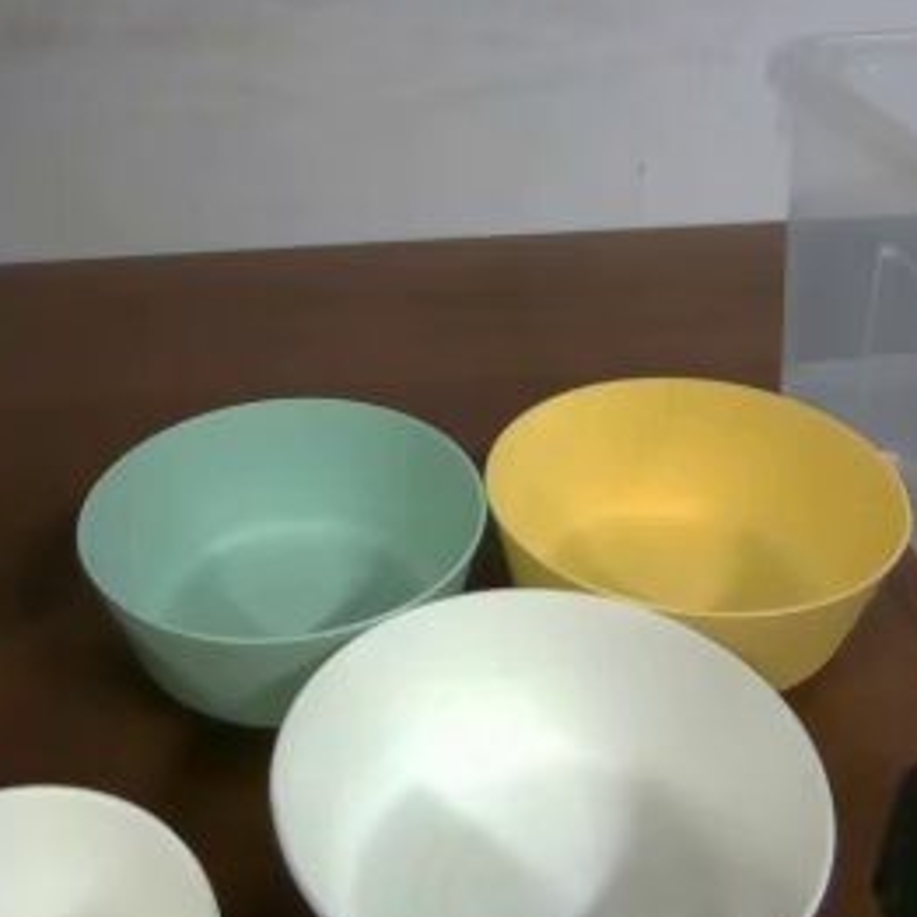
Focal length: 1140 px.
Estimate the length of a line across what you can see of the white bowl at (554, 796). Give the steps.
Real size: about 11.3 cm
Edges: (278, 822), (831, 822)
Size in the image = 831 - 278 = 553 px
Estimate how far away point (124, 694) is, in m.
0.340
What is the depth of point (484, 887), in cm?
26.7
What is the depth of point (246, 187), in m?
0.605
